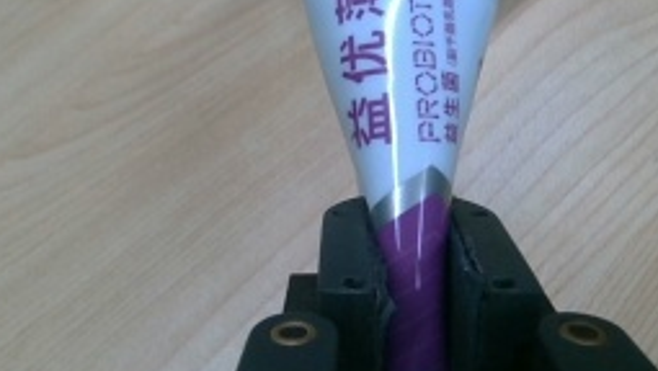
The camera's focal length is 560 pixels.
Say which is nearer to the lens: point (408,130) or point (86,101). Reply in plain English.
Point (408,130), it seems.

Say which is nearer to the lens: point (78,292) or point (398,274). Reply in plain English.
Point (398,274), it seems.

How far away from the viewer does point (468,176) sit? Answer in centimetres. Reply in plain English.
Somewhere near 19.6 cm.

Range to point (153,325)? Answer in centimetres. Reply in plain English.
Close to 19.2 cm.

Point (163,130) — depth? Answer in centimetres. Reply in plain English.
Somewhere near 21.9 cm.

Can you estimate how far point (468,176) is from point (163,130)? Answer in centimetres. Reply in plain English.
I'd say 11.6 cm.

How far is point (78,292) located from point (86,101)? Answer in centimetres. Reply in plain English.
About 7.7 cm, straight-line.

